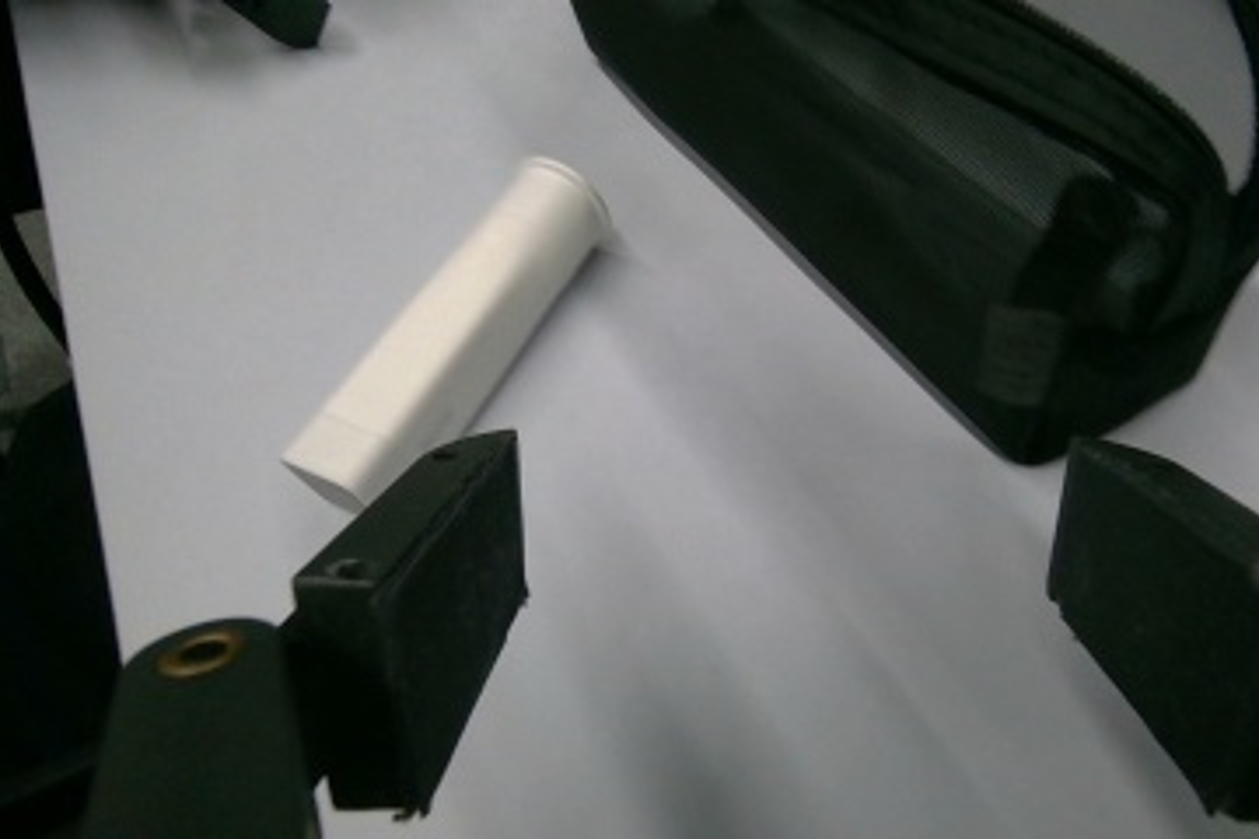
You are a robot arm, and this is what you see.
Prompt: the white plastic tube, width
A. 2.5 centimeters B. 8.3 centimeters C. 4.5 centimeters D. 1.3 centimeters
Response: A

